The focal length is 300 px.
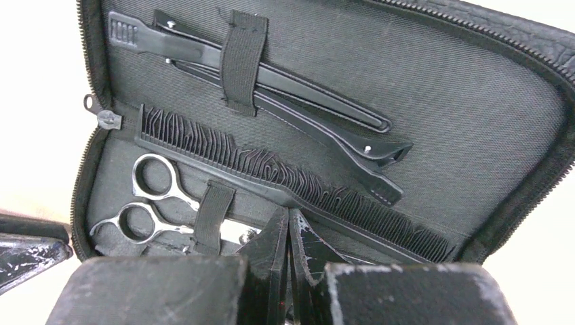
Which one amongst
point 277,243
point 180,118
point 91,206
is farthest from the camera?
point 91,206

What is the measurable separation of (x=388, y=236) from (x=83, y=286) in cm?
13.0

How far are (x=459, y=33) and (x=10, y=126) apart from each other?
25.4 cm

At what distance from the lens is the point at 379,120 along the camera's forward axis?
11.7cm

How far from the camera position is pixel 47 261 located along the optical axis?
158 millimetres

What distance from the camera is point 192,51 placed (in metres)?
0.118

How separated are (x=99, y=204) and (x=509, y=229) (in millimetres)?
207

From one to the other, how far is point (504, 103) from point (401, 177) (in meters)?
0.046

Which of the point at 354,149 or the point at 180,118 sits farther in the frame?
the point at 180,118

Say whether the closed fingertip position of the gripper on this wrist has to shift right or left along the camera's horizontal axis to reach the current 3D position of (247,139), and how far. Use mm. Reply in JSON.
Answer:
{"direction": "left", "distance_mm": 21}

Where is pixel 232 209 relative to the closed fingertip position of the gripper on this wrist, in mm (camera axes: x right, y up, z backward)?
(-30, 3, -8)

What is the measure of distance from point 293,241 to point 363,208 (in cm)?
5.2

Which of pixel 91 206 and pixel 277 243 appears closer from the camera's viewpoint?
pixel 277 243

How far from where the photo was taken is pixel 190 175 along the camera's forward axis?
15.9cm

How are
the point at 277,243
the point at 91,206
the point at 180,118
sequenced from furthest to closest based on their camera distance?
the point at 91,206 > the point at 180,118 > the point at 277,243

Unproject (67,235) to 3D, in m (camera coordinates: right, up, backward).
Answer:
(-0.136, -0.041, -0.176)

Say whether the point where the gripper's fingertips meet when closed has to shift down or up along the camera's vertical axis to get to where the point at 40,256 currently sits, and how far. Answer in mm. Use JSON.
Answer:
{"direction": "down", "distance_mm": 22}

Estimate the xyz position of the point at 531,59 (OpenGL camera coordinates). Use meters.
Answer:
(0.075, 0.034, -0.091)

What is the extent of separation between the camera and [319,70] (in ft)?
0.386

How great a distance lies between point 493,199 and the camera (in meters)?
0.119

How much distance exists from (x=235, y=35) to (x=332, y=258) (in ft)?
0.301

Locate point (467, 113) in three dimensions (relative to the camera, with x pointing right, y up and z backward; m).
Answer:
(0.064, 0.020, -0.107)

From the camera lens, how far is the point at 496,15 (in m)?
0.090

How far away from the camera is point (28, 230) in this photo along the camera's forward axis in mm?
162

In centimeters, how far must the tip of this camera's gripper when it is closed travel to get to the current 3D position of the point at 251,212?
2.1

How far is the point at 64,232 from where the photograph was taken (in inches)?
6.87

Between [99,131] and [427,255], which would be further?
[99,131]
